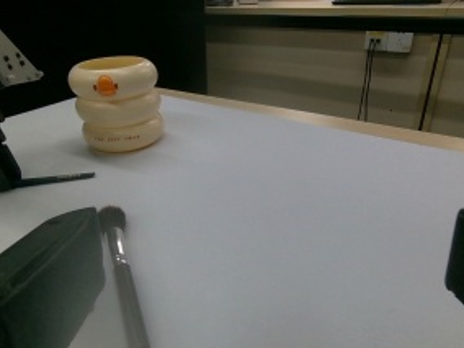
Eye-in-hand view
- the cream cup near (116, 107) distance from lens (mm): 399
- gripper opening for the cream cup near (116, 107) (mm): 99
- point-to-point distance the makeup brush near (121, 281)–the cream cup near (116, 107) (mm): 236
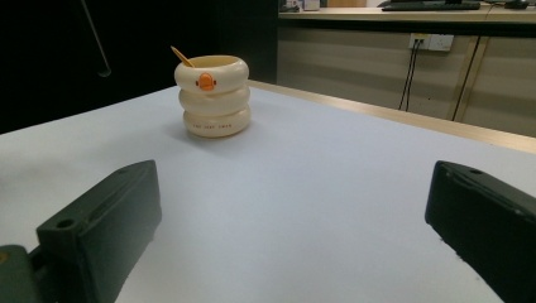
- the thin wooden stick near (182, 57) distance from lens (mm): 382
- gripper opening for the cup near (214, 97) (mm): 98
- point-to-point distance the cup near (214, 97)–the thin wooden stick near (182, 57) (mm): 82
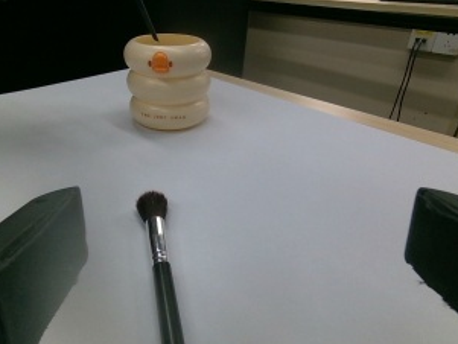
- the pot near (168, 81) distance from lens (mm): 367
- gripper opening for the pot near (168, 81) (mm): 97
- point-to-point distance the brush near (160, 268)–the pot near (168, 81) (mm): 231
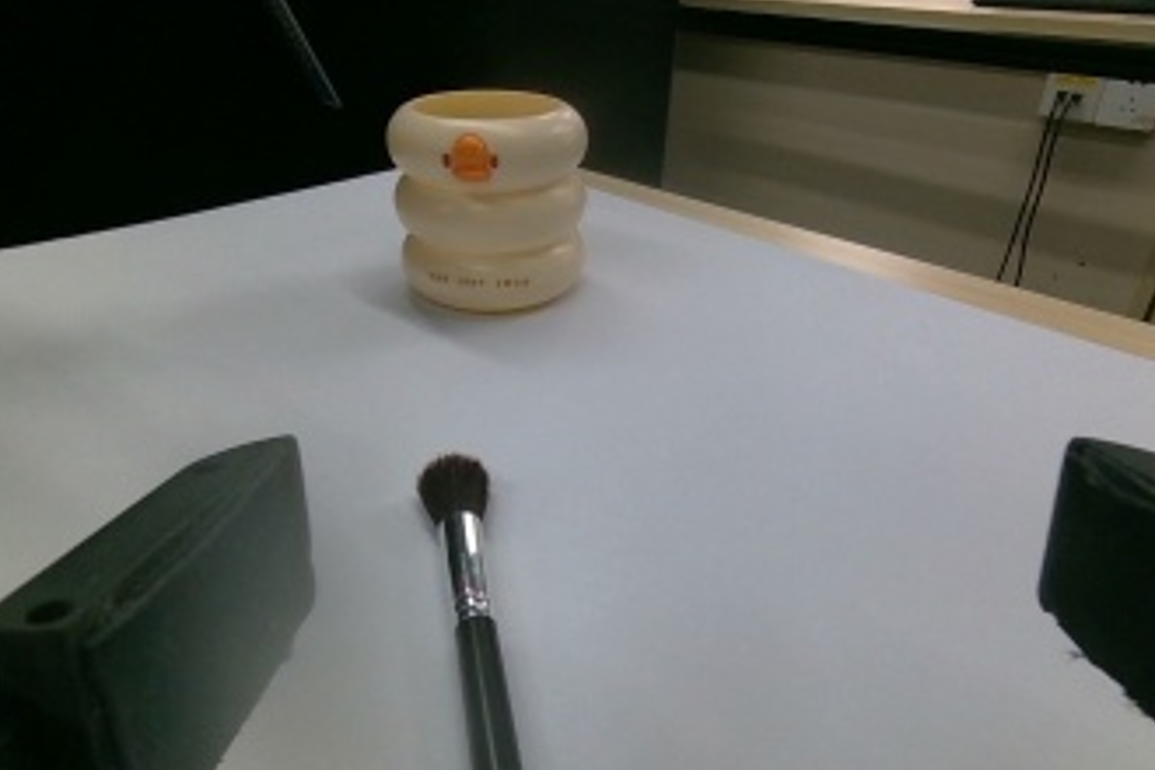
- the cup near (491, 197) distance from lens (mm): 368
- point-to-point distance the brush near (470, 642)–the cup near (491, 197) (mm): 234
